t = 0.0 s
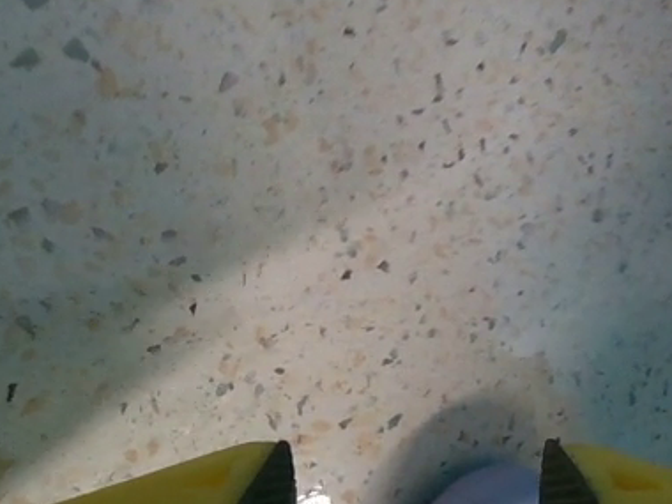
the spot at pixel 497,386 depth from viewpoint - 15.2 cm
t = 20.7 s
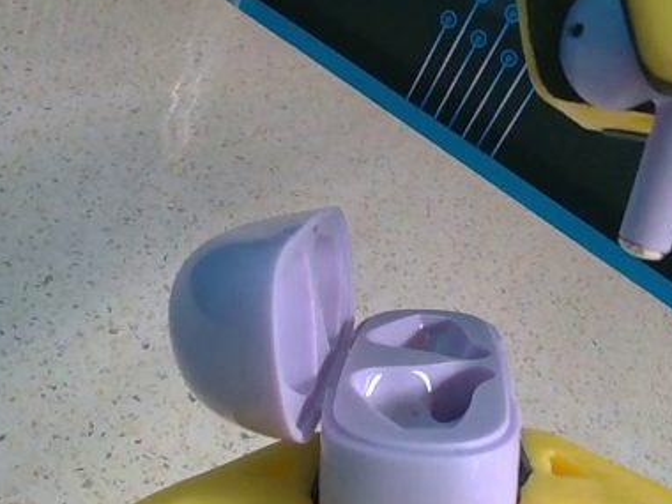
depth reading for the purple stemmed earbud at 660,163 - 7.5 cm
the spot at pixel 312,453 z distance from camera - 8.3 cm
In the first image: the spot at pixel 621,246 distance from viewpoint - 17.2 cm
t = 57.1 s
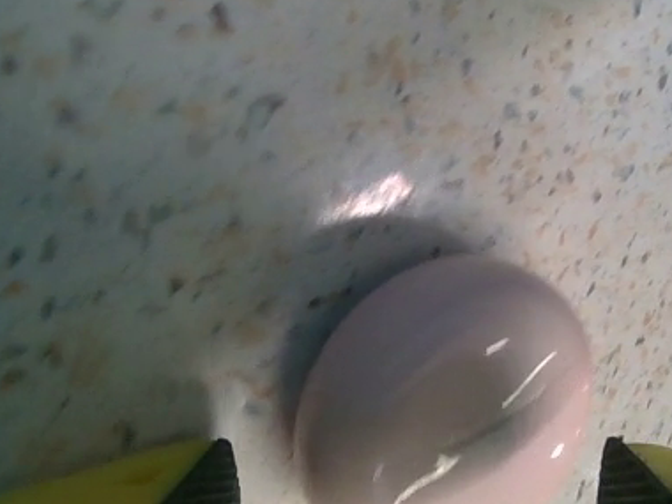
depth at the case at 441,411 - 9.3 cm
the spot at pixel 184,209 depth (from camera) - 8.6 cm
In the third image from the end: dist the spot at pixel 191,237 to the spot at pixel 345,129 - 3.4 cm
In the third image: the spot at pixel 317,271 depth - 9.8 cm
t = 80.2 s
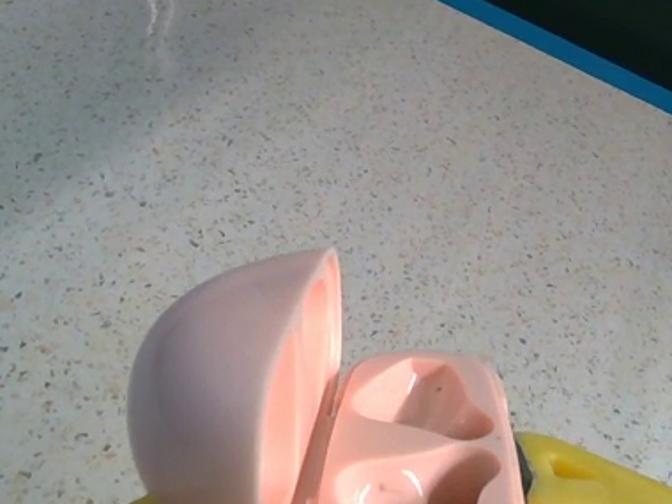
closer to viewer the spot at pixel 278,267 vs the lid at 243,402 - the lid at 243,402
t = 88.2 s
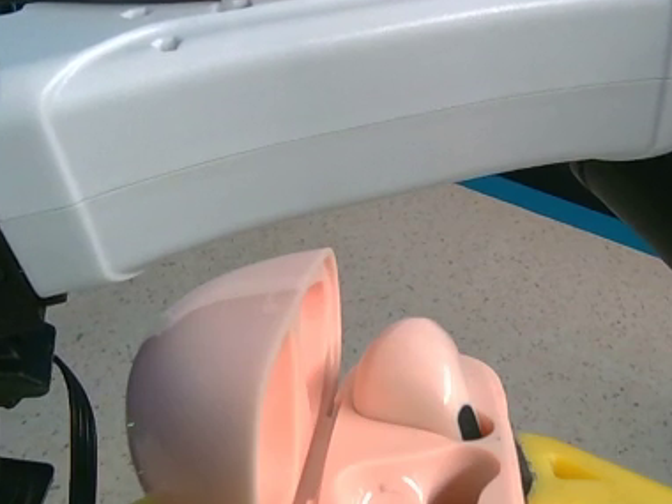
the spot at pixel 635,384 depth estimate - 51.2 cm
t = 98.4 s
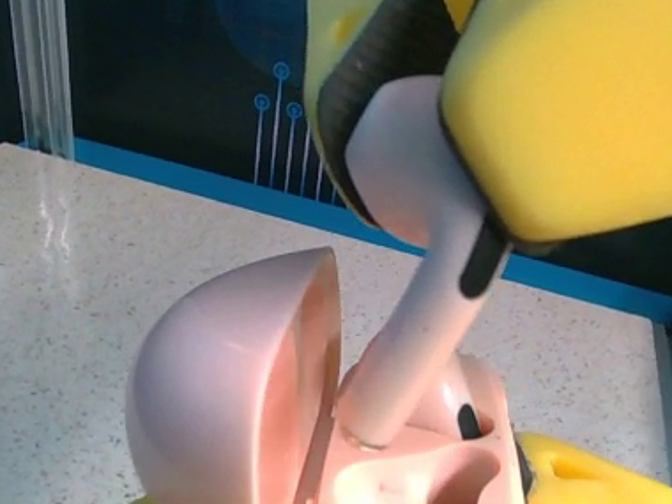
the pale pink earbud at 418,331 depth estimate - 5.6 cm
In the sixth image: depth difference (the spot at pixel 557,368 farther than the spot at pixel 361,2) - 48.1 cm
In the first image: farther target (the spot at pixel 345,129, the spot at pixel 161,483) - the spot at pixel 345,129
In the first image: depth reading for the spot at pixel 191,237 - 11.2 cm
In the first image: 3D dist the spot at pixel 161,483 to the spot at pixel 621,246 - 13.5 cm
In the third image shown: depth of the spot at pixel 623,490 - 8.5 cm
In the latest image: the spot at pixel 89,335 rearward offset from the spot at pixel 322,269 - 45.6 cm
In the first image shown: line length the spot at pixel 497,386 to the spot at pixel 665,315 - 6.7 cm
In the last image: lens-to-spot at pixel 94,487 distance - 42.2 cm
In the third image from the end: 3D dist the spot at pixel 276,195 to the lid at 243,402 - 33.9 cm
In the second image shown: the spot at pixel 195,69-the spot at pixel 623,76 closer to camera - the spot at pixel 623,76
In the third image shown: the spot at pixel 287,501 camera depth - 10.8 cm
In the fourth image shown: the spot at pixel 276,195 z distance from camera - 39.1 cm
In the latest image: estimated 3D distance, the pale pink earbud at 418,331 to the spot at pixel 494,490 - 2.0 cm
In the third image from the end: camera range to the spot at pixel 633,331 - 37.8 cm
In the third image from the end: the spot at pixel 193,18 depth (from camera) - 50.3 cm
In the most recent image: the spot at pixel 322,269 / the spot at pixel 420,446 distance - 2.2 cm
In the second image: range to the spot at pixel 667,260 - 64.7 cm
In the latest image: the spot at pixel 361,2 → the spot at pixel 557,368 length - 52.8 cm
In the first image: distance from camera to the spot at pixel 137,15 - 10.5 cm
